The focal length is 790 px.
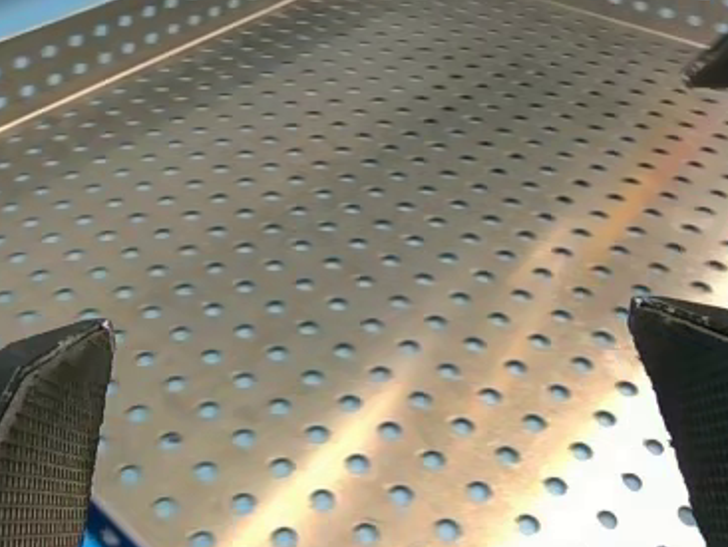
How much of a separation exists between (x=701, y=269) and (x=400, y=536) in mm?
171

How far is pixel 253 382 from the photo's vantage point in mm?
275

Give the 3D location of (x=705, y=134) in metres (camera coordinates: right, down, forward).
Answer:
(0.167, -0.069, 0.399)

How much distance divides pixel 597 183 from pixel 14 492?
0.331m

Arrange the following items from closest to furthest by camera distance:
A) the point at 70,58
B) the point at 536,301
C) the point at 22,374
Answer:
the point at 22,374 < the point at 536,301 < the point at 70,58

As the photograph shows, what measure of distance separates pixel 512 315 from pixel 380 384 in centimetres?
6.2

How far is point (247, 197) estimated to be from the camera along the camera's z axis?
1.136ft

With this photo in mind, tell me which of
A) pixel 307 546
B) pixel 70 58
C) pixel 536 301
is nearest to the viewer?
pixel 307 546

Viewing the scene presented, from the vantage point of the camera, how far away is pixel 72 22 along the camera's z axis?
1.272ft

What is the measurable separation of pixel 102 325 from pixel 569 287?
0.246 meters

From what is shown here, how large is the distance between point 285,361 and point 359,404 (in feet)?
0.103

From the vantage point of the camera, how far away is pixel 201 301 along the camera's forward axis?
30.1cm

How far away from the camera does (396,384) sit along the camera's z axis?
0.910 ft

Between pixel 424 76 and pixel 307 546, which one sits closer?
pixel 307 546

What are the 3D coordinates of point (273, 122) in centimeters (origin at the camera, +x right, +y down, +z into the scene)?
(-4.5, -7.6, 38.9)

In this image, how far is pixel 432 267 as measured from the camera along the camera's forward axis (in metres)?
0.323

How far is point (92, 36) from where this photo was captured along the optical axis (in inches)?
15.77

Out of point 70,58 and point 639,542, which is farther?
point 70,58

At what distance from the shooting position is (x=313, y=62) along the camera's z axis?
0.433 metres

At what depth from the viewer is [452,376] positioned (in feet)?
0.932

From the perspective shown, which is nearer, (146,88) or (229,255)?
(229,255)

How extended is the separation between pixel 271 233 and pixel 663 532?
181mm

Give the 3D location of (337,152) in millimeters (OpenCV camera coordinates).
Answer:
(-13, -58, 377)
